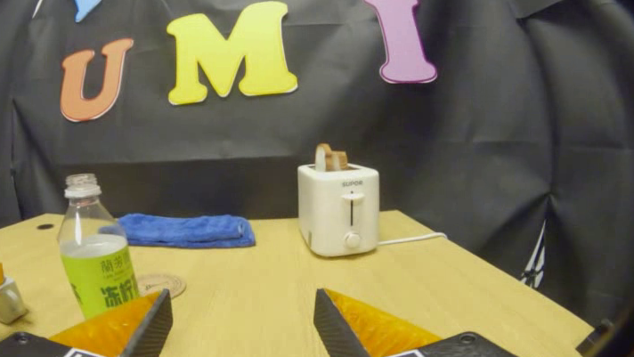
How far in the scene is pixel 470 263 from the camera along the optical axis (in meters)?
0.429

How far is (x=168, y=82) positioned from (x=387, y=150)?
0.643m

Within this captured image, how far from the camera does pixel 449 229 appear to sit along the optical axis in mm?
710

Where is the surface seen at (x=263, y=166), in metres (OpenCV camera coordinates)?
(-0.135, -0.035, 0.709)

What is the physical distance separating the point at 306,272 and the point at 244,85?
0.541 metres

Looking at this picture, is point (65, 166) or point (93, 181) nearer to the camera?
point (93, 181)

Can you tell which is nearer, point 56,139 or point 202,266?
point 202,266

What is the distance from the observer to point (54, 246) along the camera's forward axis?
16.59 inches

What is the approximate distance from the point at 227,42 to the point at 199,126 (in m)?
0.288

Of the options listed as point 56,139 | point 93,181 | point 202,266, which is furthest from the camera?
point 56,139

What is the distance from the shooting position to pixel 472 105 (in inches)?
25.20

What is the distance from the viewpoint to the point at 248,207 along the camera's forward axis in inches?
29.13

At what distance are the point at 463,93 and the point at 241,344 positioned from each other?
743 millimetres

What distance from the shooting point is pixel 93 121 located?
2.311 ft

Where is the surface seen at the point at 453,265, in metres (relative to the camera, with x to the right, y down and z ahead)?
(0.244, 0.166, 0.431)

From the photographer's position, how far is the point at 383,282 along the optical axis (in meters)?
0.400

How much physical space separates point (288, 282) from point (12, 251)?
0.618 metres

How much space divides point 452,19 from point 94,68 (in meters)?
1.167

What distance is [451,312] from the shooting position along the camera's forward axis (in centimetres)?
29.5

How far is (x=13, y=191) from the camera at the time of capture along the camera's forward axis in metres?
0.690

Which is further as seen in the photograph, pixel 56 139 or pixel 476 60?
pixel 56 139

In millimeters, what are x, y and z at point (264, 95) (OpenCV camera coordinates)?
(-129, -241, 693)

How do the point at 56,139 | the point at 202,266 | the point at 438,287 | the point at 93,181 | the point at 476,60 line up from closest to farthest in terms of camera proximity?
the point at 93,181 → the point at 438,287 → the point at 202,266 → the point at 476,60 → the point at 56,139
